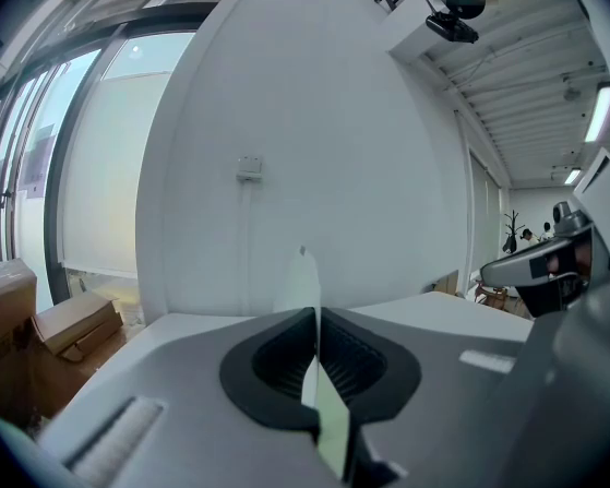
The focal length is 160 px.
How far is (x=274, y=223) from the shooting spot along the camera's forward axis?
0.57 metres

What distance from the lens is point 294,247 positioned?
599 mm

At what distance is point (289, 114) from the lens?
0.53m

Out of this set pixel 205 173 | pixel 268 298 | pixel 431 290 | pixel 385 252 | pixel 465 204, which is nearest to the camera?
pixel 205 173

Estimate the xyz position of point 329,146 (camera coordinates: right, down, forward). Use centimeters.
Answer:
(9.5, -39.6, 59.4)

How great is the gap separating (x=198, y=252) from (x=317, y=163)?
53.6cm

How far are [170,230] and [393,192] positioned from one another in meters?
0.95

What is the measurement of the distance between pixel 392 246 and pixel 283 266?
1.787 feet

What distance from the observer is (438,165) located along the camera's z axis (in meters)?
0.87

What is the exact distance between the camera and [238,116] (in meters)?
0.47

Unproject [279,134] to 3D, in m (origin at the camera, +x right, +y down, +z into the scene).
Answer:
(-0.098, -0.404, 0.531)

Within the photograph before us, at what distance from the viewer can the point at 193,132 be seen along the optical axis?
43.4 centimetres

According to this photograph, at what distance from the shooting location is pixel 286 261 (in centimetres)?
59.5

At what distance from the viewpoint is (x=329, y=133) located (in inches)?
23.13

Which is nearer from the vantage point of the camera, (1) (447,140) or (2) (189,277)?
(2) (189,277)

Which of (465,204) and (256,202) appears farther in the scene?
(465,204)

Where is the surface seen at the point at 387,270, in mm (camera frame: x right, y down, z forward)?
(413, 137, 761)

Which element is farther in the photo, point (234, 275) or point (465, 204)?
point (465, 204)

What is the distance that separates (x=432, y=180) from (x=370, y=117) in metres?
0.60

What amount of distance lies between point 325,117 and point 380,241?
61.4 centimetres

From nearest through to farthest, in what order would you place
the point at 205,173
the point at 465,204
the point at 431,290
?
the point at 205,173, the point at 431,290, the point at 465,204

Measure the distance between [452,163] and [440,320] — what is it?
1.30 metres

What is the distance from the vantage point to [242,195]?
0.52m
